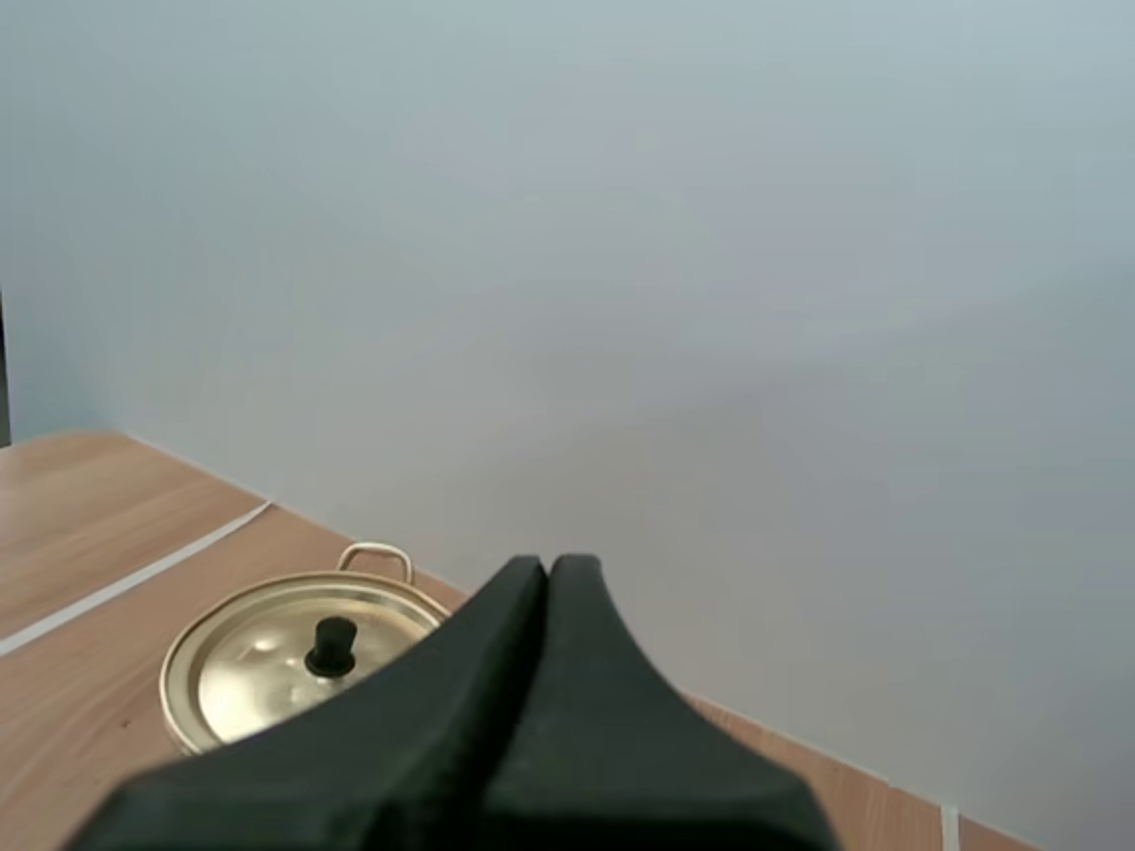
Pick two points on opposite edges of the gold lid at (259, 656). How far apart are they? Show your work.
Physical span ≈ 15.8 cm
Endpoints: (163, 705), (410, 582)
Span in pixels = √((410 - 163)² + (705 - 582)²) = 276 px
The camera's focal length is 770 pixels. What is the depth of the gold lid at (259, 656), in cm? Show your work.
Distance from the camera = focal length × physical span / span in pixels = 770 × 15.8 / 276 = 44.1 cm
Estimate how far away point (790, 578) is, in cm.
55.4
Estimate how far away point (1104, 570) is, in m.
0.485
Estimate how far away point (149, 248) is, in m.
0.663
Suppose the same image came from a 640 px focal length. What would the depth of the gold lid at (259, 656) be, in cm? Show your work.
Distance from the camera = focal length × physical span / span in pixels = 640 × 15.8 / 276 = 36.6 cm
